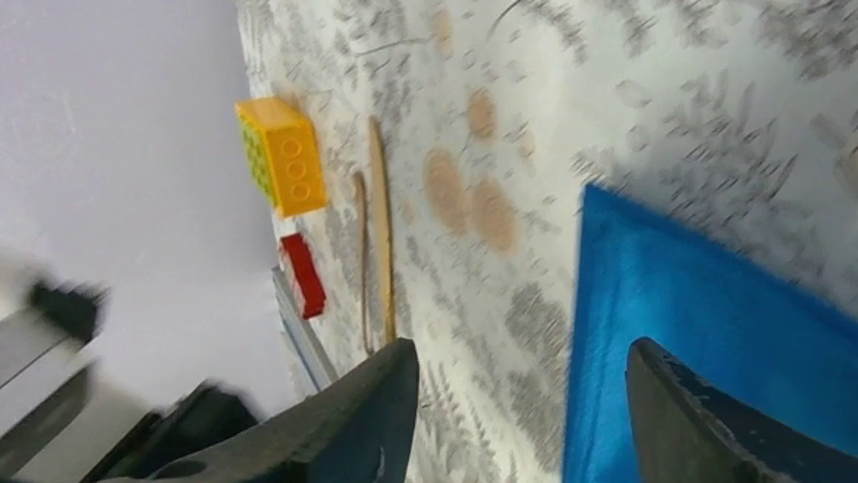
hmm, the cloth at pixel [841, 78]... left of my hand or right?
right

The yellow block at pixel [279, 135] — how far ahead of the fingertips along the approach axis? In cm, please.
25.8 cm

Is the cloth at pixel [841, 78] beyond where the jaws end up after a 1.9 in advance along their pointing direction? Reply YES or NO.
NO

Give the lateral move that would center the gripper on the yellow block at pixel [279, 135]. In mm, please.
164 mm to the left

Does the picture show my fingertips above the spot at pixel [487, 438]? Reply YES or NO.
YES

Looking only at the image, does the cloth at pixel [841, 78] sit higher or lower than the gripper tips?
higher

